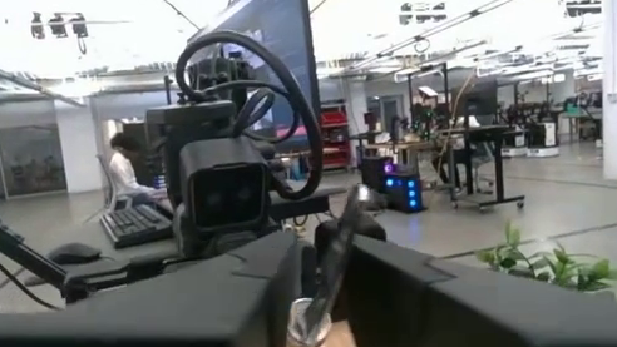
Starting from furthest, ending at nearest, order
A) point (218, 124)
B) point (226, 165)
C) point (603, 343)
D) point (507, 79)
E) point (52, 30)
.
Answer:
1. point (507, 79)
2. point (52, 30)
3. point (218, 124)
4. point (226, 165)
5. point (603, 343)

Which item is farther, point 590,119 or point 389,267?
point 590,119

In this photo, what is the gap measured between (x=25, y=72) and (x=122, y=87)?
1047 mm

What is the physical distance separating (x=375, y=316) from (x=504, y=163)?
666.4 centimetres

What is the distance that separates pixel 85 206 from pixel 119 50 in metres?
1.869

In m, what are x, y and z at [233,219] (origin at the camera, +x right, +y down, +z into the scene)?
(-0.045, 0.028, 0.244)

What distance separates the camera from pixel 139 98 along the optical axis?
190.02 inches

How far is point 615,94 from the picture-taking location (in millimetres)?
5111

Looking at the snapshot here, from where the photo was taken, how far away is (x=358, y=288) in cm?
8.4

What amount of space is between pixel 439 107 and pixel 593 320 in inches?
227.70

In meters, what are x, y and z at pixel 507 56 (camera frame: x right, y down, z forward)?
(2.661, -1.566, 5.709)

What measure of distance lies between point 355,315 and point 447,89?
5834 millimetres

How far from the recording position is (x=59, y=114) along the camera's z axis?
450.5cm

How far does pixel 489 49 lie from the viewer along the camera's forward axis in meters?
5.669

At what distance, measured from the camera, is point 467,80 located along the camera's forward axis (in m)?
5.477

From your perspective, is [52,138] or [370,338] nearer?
[370,338]

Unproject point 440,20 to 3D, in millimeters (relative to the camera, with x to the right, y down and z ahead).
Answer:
(1740, -2026, 5574)

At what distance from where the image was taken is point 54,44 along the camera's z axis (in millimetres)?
4468

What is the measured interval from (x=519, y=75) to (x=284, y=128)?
5.746 meters

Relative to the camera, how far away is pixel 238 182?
234 millimetres

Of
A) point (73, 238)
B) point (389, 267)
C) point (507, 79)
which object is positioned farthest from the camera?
point (507, 79)

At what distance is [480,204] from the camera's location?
5.006 m

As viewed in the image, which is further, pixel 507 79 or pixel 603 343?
pixel 507 79
